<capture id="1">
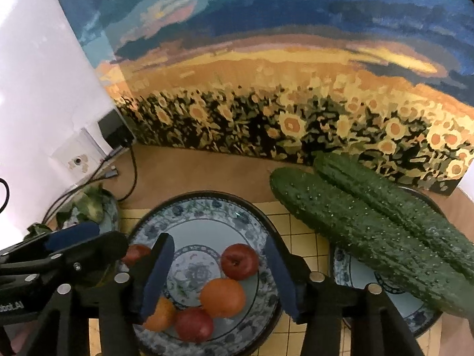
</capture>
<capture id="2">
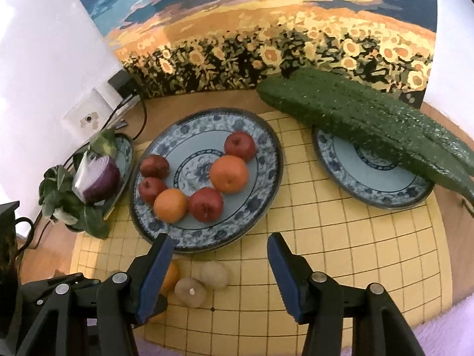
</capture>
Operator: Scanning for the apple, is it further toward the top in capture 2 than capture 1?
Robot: yes
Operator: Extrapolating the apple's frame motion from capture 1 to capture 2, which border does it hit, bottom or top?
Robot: top
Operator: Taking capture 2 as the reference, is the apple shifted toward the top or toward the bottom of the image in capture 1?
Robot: toward the bottom
